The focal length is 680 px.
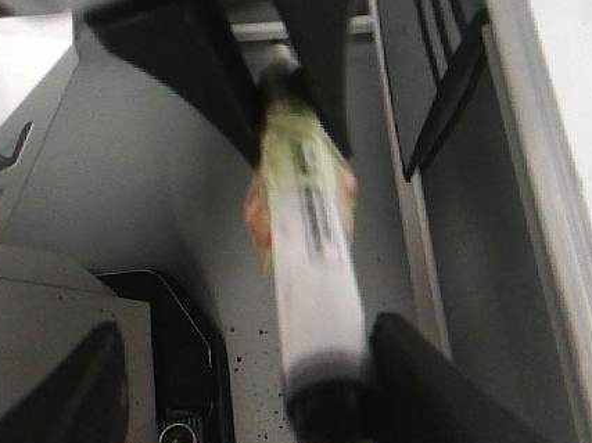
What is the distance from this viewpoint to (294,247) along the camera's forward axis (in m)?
0.12

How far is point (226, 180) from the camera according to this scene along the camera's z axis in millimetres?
1204

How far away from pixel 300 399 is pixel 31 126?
428 millimetres

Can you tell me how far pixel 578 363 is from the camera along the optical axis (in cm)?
28.5

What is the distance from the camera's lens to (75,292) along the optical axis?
0.74 metres

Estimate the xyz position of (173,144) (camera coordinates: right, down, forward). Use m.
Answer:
(-0.224, -0.141, 1.229)

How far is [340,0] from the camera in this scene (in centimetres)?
13.9

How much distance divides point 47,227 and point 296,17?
3.706 ft

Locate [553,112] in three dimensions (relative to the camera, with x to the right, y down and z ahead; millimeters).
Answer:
(114, -49, 310)

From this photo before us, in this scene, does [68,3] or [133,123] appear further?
[133,123]

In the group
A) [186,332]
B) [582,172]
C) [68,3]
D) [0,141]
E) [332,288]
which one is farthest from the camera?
[186,332]

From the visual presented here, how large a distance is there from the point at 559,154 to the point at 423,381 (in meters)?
0.24

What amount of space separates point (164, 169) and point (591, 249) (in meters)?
1.00

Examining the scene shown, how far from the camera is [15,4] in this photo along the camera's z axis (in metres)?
0.09

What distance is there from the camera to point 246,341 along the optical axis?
1.11 m

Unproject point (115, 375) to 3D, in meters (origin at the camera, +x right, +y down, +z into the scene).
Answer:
(-0.027, 0.023, 0.101)

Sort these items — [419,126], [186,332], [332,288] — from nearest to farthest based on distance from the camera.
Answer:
1. [332,288]
2. [419,126]
3. [186,332]

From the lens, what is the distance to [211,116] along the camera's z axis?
0.16 m

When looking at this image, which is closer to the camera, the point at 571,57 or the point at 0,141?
the point at 571,57

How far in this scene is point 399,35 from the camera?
2.240 feet

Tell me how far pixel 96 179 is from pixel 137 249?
161 millimetres

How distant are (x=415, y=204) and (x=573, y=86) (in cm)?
41.3

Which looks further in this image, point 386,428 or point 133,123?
point 133,123
